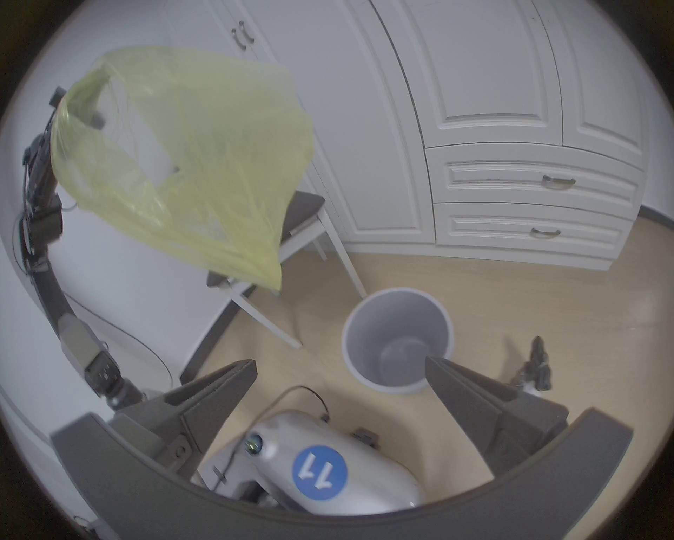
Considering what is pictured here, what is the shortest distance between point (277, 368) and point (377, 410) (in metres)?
0.426

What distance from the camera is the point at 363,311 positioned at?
16.97 inches

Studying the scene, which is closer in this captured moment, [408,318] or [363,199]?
[408,318]

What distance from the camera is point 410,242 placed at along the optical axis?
2.397ft

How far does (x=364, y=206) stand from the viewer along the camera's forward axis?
0.696 m

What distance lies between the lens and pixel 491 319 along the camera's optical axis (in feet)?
1.505

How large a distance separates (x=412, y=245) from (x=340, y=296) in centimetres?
38.3

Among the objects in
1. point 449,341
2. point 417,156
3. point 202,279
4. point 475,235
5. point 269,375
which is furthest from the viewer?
point 202,279

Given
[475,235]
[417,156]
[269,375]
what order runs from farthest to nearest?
[269,375], [475,235], [417,156]

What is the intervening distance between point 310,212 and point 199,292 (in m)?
0.808

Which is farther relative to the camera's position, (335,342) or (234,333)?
(234,333)

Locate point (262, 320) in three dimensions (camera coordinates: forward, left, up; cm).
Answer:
(54.2, 23.7, -15.8)

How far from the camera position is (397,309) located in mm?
450

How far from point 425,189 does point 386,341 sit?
0.496 meters

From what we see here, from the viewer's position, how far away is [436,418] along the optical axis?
0.357m

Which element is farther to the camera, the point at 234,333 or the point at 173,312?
the point at 234,333

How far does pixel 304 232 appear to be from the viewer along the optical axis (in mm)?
486

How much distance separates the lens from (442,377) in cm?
7.3

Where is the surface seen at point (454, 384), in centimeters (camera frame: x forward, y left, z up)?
(6.3, -5.1, -4.9)

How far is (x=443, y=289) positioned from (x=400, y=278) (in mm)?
178

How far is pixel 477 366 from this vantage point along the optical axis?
39.6cm

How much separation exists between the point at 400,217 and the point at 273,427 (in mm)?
728

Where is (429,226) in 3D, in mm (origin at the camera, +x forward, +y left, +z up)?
(620, -342, 163)
